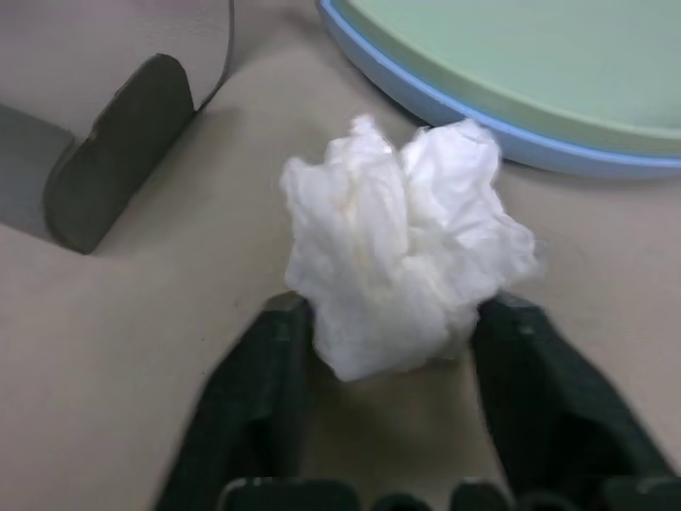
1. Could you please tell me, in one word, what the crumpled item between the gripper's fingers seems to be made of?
Paper
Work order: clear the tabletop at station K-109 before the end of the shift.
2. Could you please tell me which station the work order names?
Station K-109
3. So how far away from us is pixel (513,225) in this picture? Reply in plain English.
Approximately 8.8 centimetres.
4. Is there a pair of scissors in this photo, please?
No, there are no scissors in the photo.
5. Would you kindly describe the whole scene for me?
Two dark gripper fingers reach in from the bottom of the view, with a crumpled white tissue between their tips, above a plain beige surface. At the upper right are the edges of a pale green round item and a blue one beneath it, and at the upper left is part of a grey object with a dark, rounded section.
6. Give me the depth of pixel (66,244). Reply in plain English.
It's 9.4 centimetres away.
